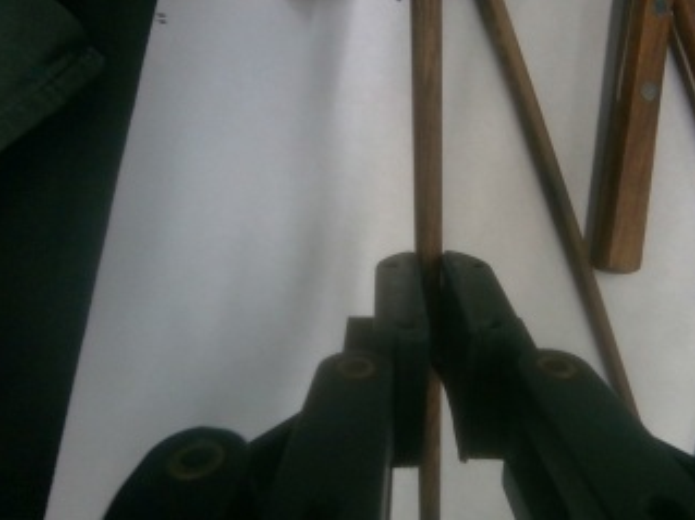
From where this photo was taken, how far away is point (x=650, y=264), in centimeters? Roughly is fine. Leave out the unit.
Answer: 17
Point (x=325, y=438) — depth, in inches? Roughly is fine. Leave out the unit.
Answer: 2
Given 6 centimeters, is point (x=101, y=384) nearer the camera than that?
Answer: no
